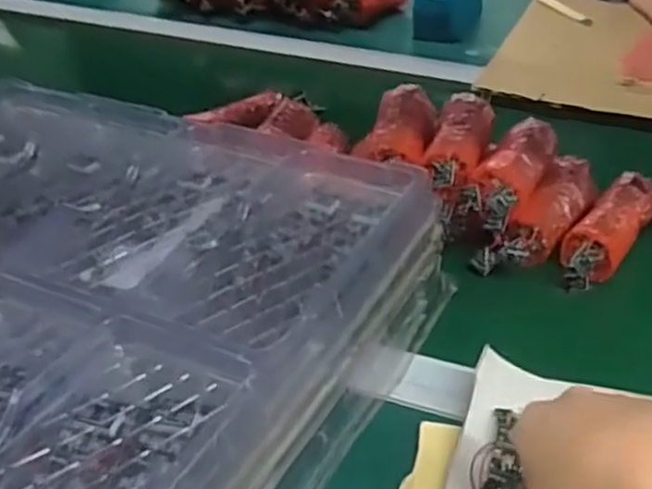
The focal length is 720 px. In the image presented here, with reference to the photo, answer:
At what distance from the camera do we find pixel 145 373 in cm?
38.4

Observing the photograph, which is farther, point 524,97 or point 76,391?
point 524,97

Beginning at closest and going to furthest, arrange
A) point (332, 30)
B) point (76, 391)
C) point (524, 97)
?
point (76, 391) → point (524, 97) → point (332, 30)

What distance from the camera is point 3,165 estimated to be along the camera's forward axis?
564 mm

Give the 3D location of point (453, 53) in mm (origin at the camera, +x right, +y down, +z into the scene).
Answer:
(157, -234, 870)

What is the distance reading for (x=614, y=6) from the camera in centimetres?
95.0

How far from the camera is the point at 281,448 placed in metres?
0.361

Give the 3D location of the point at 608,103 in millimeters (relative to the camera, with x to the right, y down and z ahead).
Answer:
(290, -147, 707)

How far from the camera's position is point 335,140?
0.654 meters

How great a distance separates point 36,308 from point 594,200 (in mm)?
401

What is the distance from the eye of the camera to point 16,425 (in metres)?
0.366

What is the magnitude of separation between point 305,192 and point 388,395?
5.98 inches

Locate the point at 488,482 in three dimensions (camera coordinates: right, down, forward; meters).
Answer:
(0.084, 0.124, 0.361)

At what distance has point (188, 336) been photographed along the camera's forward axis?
394mm

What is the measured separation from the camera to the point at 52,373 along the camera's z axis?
0.390 m

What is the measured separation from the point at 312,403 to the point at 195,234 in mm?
150

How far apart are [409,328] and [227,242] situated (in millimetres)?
127

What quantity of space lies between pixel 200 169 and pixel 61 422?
22.6 centimetres

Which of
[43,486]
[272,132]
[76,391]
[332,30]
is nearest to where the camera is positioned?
[43,486]

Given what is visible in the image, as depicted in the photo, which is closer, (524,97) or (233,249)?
(233,249)

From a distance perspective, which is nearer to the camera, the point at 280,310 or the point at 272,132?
the point at 280,310

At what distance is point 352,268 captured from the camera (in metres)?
0.424

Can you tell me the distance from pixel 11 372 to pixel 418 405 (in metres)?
0.221
